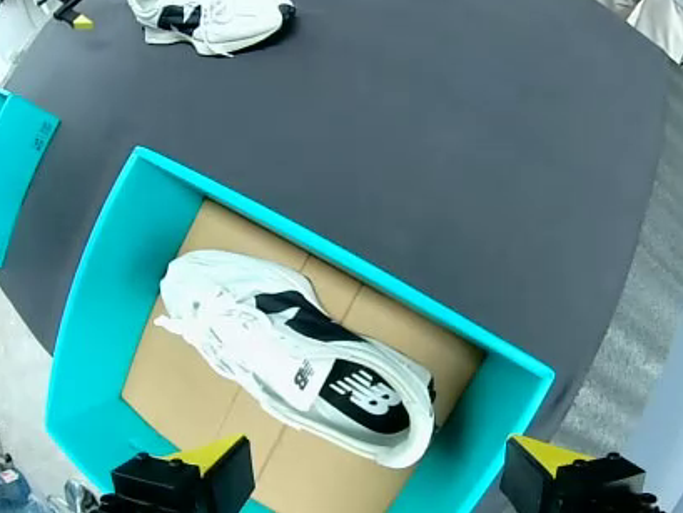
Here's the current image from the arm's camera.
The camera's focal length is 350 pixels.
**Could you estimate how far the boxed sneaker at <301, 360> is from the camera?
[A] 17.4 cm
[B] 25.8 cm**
[B] 25.8 cm

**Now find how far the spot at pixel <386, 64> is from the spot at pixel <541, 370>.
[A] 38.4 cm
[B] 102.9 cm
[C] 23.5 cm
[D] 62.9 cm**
[A] 38.4 cm

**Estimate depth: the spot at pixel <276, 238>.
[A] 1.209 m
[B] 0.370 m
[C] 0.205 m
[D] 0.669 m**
[B] 0.370 m

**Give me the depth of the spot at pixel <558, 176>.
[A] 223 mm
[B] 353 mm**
[B] 353 mm

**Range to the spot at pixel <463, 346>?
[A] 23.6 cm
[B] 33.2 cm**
[B] 33.2 cm

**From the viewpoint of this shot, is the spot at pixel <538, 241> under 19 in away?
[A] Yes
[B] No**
[A] Yes

